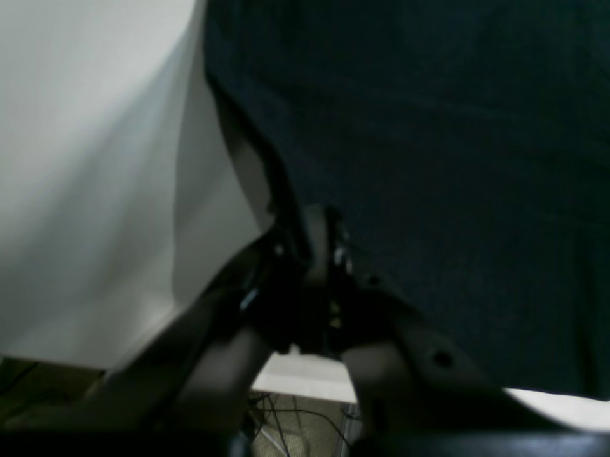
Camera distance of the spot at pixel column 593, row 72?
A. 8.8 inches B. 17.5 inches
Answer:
A
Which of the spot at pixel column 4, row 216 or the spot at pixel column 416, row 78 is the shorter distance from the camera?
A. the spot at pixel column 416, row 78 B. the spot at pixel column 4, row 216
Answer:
B
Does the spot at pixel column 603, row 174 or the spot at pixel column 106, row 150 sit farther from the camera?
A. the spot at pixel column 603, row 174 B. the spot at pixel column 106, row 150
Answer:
A
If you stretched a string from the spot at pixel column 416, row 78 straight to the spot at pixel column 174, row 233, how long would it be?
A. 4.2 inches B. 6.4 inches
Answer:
B
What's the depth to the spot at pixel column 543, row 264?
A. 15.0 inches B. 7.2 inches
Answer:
B
